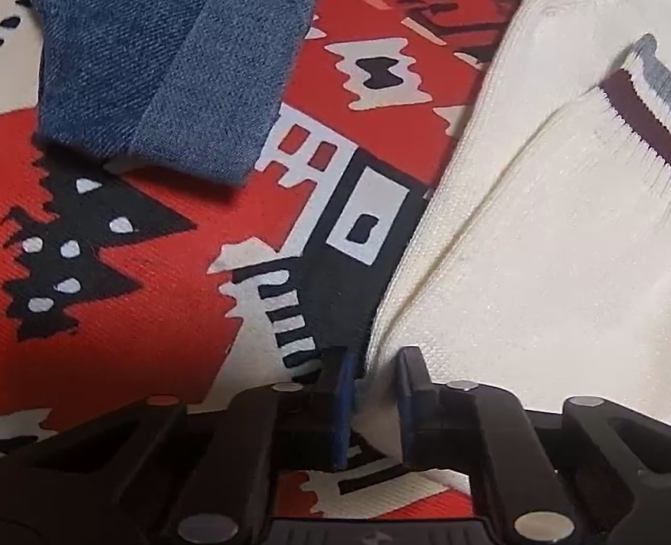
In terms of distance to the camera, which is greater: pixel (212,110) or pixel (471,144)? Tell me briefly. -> Pixel (471,144), it's more distant.
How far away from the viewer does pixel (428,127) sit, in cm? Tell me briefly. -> Its depth is about 18.7 centimeters.
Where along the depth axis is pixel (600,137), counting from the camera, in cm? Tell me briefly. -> Roughly 19.0 centimeters.
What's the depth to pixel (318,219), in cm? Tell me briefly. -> The depth is 17.5 centimeters.
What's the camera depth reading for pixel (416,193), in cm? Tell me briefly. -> The depth is 18.3 centimeters.
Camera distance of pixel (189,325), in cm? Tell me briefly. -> Roughly 16.3 centimeters.
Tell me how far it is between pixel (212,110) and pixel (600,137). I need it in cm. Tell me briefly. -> Around 13.9 centimeters, point to point.
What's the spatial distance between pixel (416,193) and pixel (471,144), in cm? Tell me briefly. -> ~2.4 centimeters
